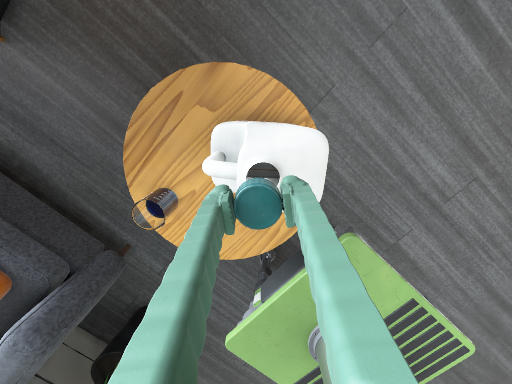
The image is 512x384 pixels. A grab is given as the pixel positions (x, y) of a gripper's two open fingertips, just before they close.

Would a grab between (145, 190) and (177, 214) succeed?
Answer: Yes

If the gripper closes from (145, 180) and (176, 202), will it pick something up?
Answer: No

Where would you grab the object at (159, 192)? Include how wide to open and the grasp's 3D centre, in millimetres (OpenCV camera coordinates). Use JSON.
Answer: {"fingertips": [[153, 188], [175, 216]], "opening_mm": 77, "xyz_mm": [-202, 24, 515]}

